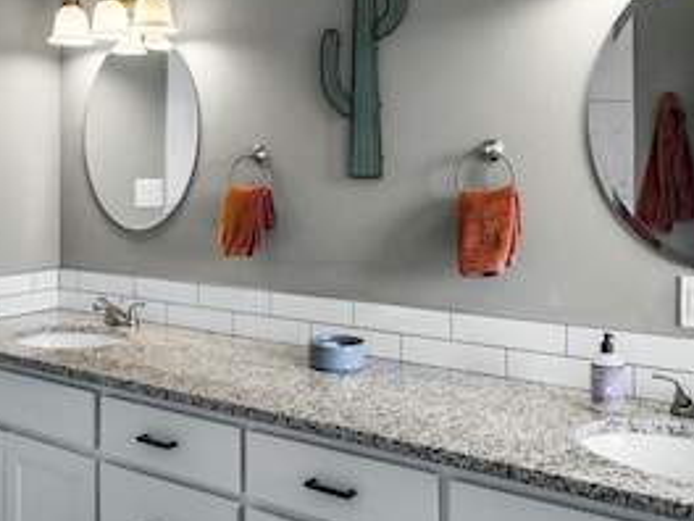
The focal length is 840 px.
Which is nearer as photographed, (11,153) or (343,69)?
(343,69)

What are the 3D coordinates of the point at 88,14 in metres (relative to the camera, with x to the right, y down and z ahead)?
(-0.97, -0.91, 2.95)

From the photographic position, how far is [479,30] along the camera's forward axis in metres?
2.17

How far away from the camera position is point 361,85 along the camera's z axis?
234 centimetres

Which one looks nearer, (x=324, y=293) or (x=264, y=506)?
(x=264, y=506)

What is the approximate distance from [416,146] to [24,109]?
1.53 metres

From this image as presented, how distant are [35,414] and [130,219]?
806 mm

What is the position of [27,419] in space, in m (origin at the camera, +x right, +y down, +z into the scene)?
(-0.91, 0.44, 2.38)

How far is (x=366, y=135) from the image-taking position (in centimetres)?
235

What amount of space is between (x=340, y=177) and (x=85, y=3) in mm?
1304

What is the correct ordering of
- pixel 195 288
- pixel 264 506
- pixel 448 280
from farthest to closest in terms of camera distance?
1. pixel 195 288
2. pixel 448 280
3. pixel 264 506

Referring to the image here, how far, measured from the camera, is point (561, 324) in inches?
84.3

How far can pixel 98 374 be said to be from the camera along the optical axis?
85.5 inches

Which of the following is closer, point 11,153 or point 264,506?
point 264,506

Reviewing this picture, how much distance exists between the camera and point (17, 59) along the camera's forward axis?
2.89 metres

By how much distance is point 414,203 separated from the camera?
2.33m

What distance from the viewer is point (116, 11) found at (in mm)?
2562

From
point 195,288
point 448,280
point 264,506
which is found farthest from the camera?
point 195,288

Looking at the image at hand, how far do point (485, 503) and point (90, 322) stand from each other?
1.70m

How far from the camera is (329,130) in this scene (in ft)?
8.07

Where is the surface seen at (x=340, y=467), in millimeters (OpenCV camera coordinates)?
(-21, 424, 1834)

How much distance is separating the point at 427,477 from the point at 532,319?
61 cm

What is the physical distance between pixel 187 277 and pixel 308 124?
695mm
